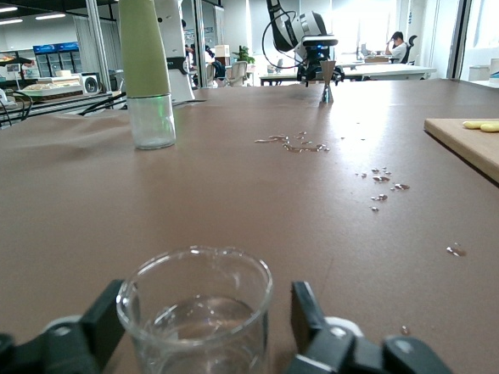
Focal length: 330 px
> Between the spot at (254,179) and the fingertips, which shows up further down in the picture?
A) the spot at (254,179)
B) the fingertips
B)
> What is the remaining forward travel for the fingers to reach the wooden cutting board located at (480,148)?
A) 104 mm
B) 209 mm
B)
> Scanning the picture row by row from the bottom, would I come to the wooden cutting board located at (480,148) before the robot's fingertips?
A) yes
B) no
B)
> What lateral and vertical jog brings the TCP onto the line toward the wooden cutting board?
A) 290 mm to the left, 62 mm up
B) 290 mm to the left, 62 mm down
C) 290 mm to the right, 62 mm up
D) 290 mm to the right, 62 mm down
C)
